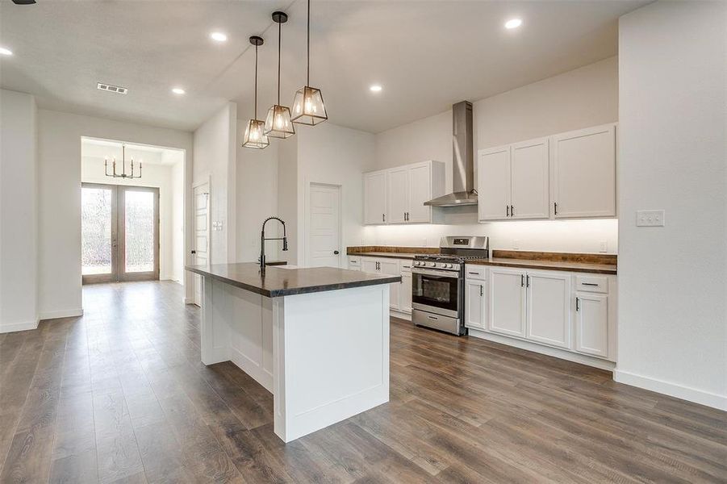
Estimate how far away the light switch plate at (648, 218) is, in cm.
288.1
